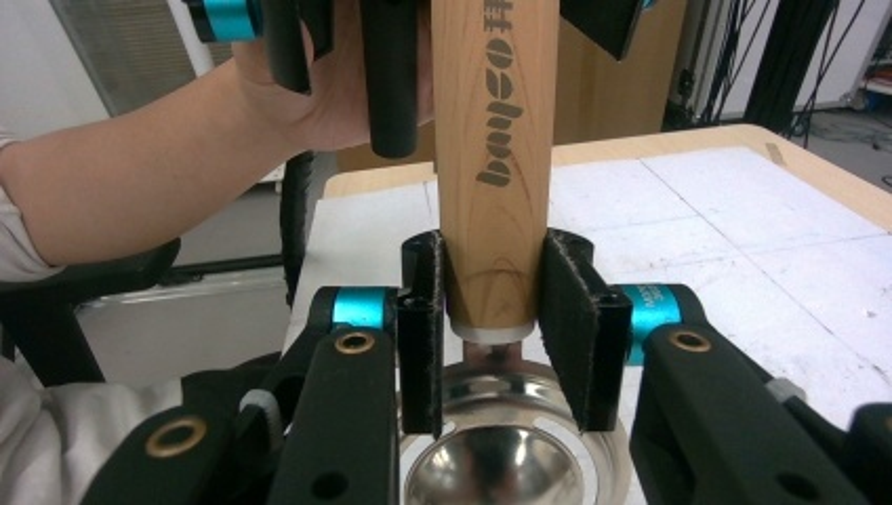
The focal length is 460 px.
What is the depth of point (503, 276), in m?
0.102
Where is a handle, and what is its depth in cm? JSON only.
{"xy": [493, 34], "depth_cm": 8.6}
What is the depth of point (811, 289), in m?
0.339
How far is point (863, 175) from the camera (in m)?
1.858
